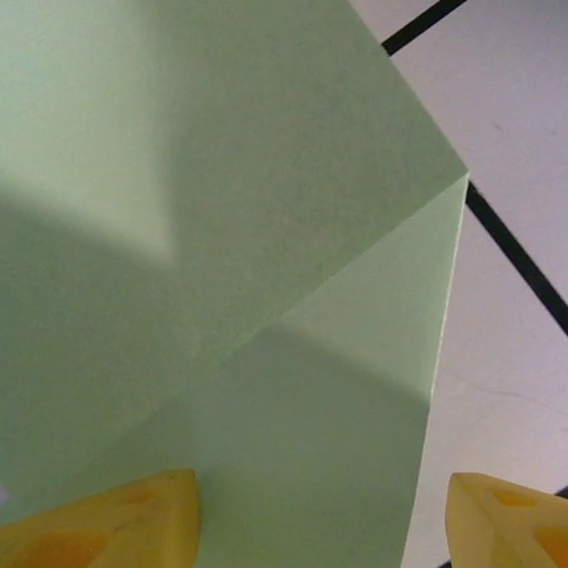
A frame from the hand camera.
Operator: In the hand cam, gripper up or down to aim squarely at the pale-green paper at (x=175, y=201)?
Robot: Up, in its own frame.
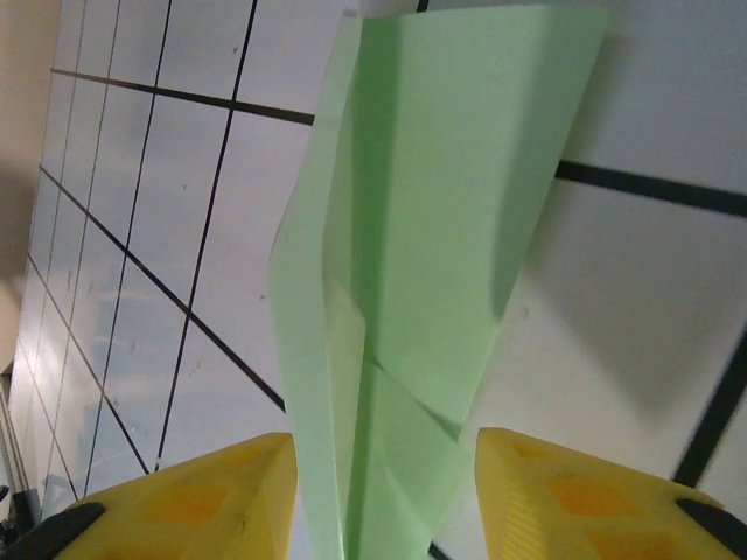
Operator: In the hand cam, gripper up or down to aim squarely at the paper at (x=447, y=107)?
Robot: Up, in its own frame.
